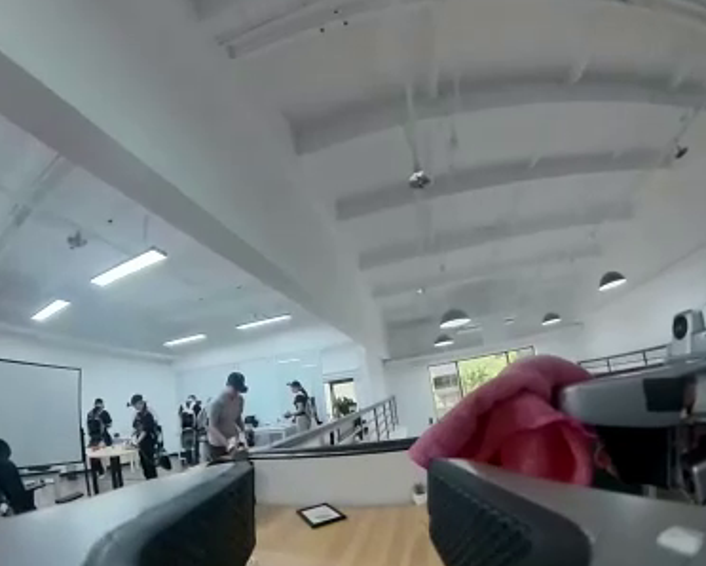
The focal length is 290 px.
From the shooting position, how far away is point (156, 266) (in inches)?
168.63

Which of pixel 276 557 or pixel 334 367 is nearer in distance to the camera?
pixel 276 557

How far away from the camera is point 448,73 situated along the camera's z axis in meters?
2.389

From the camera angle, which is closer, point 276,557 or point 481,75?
point 276,557

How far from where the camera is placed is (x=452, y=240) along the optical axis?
5.191 metres

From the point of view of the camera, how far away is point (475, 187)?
3.848m

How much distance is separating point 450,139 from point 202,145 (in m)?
2.743

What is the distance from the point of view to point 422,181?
8.182 feet

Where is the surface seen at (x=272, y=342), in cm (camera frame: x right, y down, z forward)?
(-186.3, 135.2, 631.0)

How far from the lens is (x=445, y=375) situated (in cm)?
594.2

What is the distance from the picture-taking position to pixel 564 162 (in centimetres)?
369.2

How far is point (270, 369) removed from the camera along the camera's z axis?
19.861ft

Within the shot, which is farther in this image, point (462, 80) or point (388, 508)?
point (462, 80)

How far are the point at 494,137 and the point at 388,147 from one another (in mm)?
1350

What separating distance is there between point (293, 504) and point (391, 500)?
19.42 inches

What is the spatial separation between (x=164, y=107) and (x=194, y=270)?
13.676 feet

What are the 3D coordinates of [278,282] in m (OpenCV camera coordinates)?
(-0.584, -0.014, 2.195)

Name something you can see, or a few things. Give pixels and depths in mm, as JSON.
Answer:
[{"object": "cloth", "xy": [507, 418], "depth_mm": 151}]
